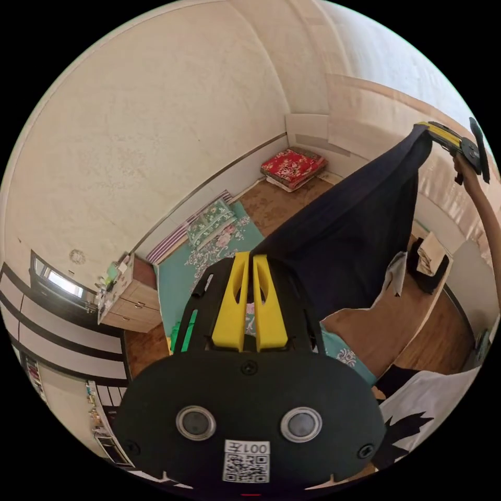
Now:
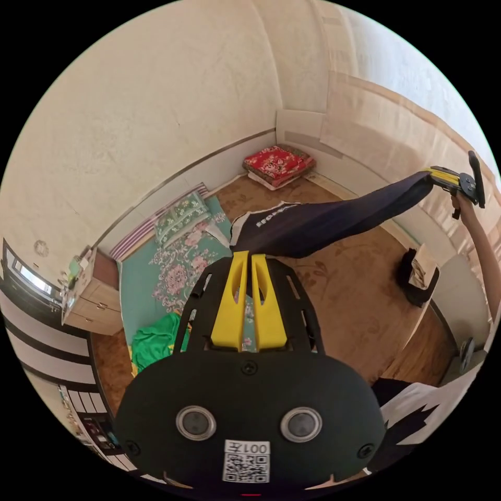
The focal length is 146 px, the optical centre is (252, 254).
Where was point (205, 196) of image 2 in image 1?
[230, 202]
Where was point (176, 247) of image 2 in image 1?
[208, 248]
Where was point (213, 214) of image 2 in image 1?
[239, 217]
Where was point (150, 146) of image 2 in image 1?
[177, 162]
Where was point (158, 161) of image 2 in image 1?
[186, 174]
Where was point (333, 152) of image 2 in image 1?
[340, 150]
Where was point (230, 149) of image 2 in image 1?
[248, 158]
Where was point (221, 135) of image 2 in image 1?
[238, 147]
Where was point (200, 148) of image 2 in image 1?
[221, 160]
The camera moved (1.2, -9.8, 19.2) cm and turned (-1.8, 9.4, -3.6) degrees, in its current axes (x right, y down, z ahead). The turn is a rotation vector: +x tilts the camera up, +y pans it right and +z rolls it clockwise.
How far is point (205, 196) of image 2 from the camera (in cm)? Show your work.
In image 1: (230, 202)
Lens distortion: small
Without the rotation = (230, 202) rotated by (1.8, -9.4, 3.6) degrees = (208, 193)
Parallax in x = 208 - 205 = 3 px, too small to triangulate
Estimated depth ≈ 187.1 cm
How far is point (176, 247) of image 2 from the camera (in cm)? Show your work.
In image 1: (208, 248)
Lens distortion: too large to triangulate
Estimated depth ≈ 152.5 cm
